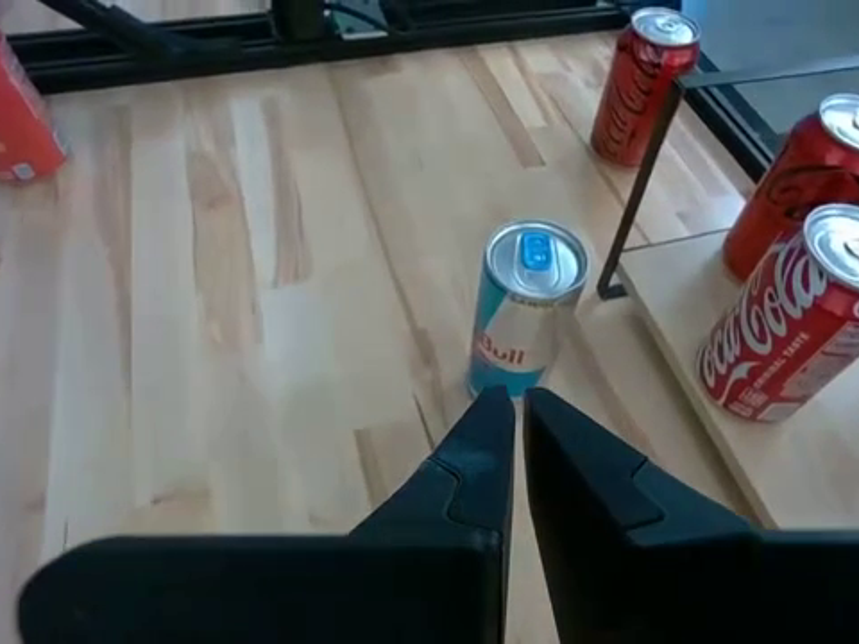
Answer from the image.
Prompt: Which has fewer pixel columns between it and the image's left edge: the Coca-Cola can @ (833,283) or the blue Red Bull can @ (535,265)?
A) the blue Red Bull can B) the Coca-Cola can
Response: A) the blue Red Bull can

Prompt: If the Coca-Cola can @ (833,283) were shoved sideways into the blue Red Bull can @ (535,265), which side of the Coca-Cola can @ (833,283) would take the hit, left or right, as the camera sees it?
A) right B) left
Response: B) left

